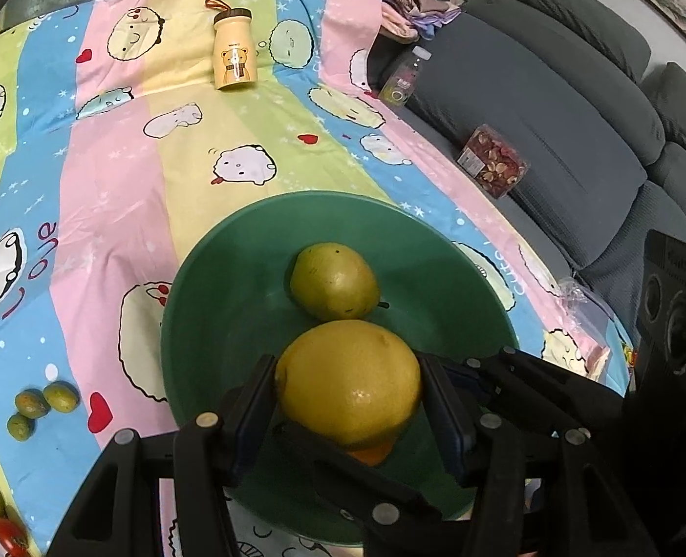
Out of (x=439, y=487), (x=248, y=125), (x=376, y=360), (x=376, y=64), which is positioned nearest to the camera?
(x=376, y=360)

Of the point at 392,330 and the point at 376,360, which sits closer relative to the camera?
the point at 376,360

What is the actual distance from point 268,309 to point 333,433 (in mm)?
134

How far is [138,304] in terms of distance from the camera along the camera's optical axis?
0.158m

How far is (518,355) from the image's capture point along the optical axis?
129mm

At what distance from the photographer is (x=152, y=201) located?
210mm

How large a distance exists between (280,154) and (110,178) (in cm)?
19.6

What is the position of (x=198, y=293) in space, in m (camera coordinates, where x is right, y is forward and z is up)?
(-0.077, 0.147, -0.008)

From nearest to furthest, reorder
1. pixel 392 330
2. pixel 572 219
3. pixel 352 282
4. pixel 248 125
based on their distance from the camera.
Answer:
pixel 352 282 < pixel 392 330 < pixel 248 125 < pixel 572 219

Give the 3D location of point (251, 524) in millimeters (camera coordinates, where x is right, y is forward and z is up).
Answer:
(-48, 109, -124)

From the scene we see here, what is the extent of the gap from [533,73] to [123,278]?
0.832 meters

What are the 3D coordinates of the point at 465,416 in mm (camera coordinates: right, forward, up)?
(36, 76, -40)

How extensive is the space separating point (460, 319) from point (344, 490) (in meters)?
0.175

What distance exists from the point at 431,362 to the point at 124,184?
29.9 cm

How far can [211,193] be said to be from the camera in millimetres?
257

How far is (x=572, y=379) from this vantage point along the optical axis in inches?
4.28

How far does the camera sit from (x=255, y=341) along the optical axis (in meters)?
0.191

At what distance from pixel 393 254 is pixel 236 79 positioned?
372 millimetres

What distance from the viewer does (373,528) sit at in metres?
0.056

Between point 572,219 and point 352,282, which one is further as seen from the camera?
point 572,219

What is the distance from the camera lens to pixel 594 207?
0.466 metres

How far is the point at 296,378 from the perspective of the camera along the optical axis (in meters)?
0.094

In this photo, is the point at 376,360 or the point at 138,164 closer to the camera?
the point at 376,360
